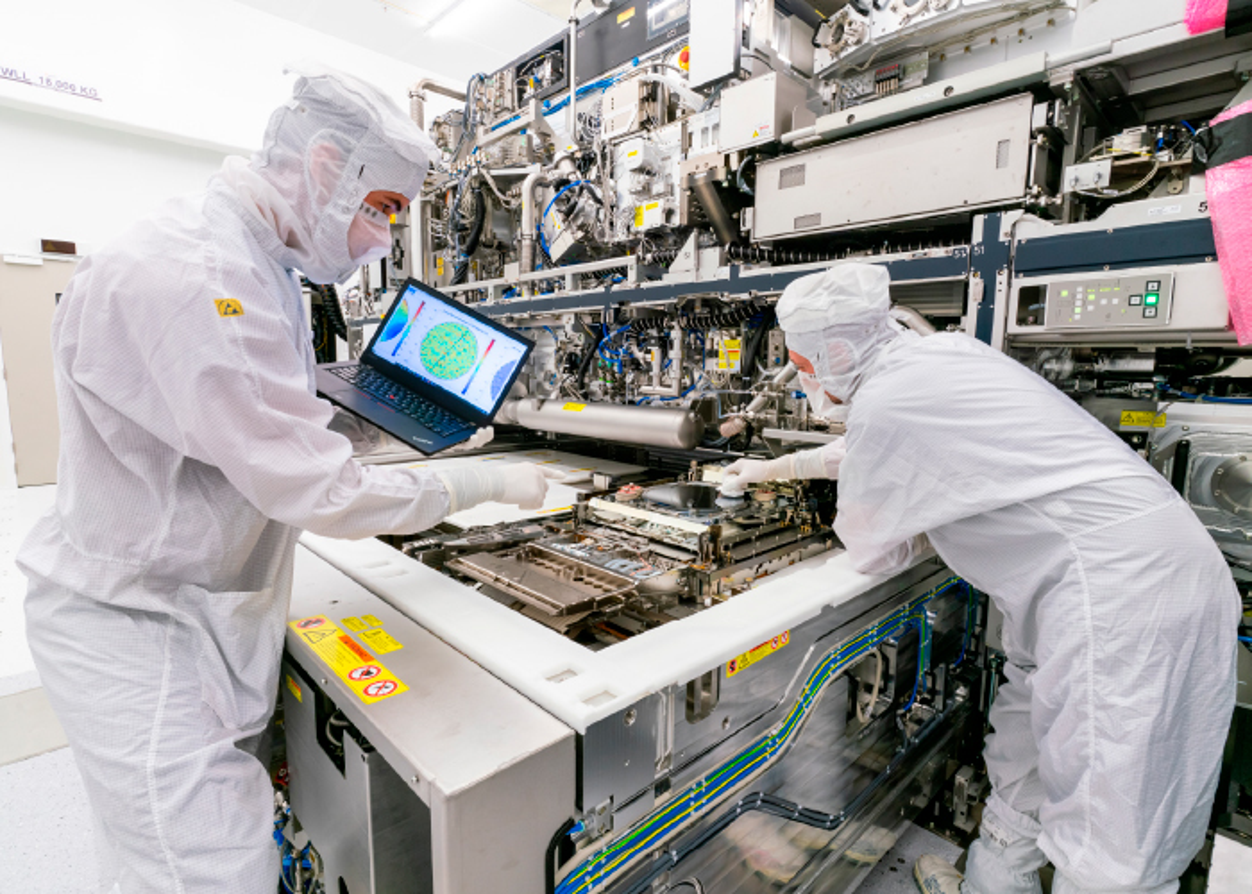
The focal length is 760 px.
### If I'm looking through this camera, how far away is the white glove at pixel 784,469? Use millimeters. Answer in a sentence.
The distance between the lens and the white glove at pixel 784,469 is 1450 millimeters.

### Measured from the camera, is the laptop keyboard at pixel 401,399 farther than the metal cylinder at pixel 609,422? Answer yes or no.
No

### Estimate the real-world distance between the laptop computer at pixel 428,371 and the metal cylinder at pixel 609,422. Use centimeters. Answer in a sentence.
The Euclidean distance from the laptop computer at pixel 428,371 to the metal cylinder at pixel 609,422 measures 57.8 centimeters.

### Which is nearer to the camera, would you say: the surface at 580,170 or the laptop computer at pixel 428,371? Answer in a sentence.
Between the laptop computer at pixel 428,371 and the surface at 580,170, the nearer to the camera turns out to be the laptop computer at pixel 428,371.

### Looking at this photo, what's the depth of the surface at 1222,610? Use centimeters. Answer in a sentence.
Looking through the camera, the surface at 1222,610 is about 105.6 centimeters away.

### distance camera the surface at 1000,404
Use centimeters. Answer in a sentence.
From the viewpoint of this photo, the surface at 1000,404 is 109.7 centimeters away.

